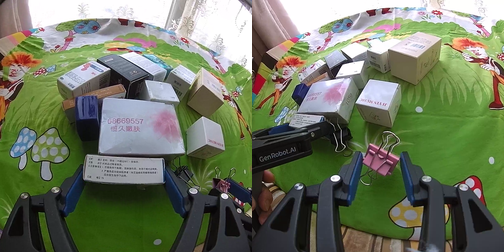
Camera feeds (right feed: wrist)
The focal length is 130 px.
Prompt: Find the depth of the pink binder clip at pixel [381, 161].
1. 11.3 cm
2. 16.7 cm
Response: 1. 11.3 cm

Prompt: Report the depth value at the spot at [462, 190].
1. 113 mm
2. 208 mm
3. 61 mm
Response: 3. 61 mm

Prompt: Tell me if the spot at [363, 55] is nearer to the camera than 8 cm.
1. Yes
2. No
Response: 2. No

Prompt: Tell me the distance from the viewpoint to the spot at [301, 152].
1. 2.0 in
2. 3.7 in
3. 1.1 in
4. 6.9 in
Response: 2. 3.7 in

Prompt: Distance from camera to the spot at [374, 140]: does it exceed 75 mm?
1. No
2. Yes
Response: 2. Yes

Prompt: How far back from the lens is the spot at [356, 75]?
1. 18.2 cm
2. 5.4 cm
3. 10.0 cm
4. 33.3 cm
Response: 1. 18.2 cm

